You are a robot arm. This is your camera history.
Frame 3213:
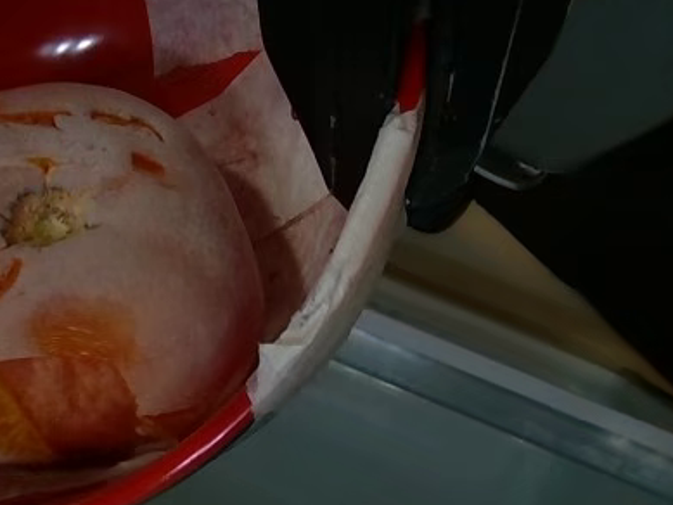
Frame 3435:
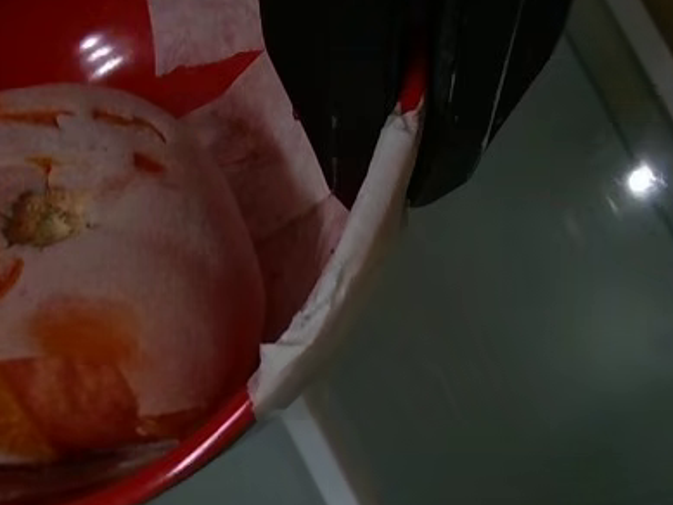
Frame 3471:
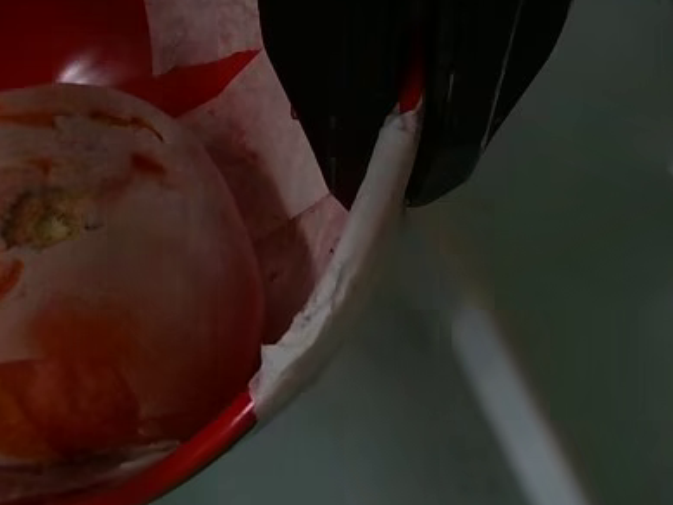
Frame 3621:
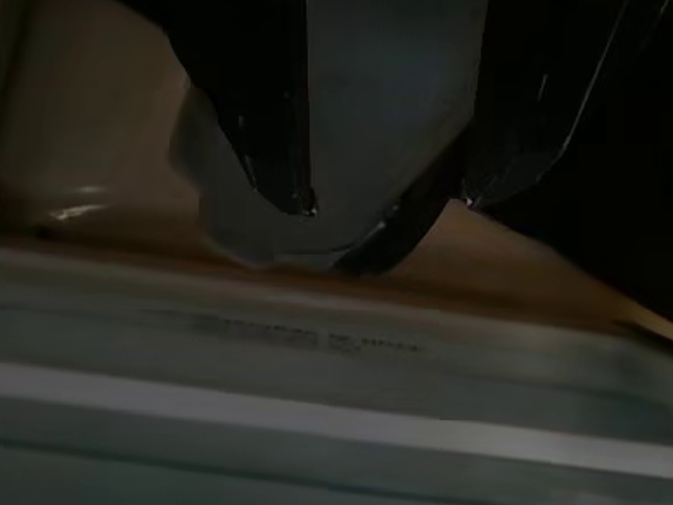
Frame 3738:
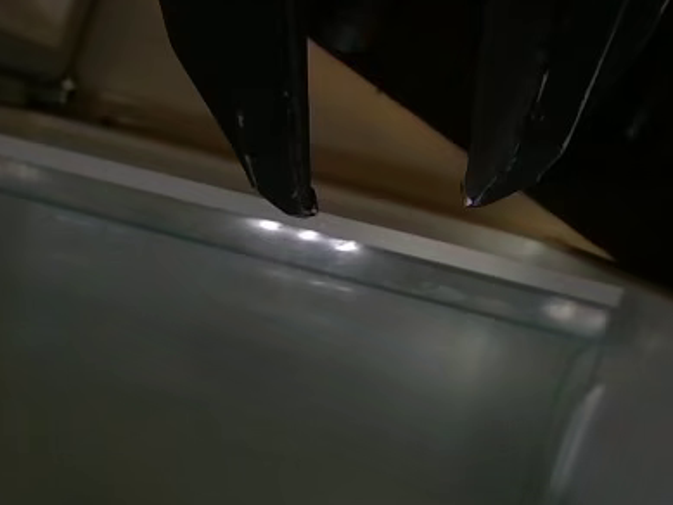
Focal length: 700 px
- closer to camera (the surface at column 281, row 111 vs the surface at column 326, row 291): surface at column 281, row 111
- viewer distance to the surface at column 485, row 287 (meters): 0.45
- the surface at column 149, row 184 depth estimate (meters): 0.44
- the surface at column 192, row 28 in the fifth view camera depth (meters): 0.07
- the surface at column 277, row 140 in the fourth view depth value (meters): 0.08
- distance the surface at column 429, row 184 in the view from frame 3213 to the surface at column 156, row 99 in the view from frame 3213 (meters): 0.09
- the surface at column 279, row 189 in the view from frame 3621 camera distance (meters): 0.09
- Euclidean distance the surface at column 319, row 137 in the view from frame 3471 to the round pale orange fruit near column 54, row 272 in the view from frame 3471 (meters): 0.05
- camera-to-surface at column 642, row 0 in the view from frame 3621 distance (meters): 0.07
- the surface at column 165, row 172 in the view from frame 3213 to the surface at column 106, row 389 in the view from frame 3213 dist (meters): 0.04
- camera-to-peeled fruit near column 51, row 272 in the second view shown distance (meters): 0.10
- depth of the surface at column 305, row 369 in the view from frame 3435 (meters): 0.08
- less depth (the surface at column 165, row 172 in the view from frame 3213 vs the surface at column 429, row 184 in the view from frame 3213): surface at column 429, row 184 in the view from frame 3213
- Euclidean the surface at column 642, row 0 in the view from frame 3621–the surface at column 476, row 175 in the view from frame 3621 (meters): 0.03
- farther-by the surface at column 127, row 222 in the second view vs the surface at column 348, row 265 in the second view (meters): 0.03
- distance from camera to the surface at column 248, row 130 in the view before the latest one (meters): 0.08
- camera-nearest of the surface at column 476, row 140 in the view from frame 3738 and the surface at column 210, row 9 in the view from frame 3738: surface at column 210, row 9 in the view from frame 3738
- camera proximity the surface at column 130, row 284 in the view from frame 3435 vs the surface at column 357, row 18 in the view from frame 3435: surface at column 357, row 18 in the view from frame 3435
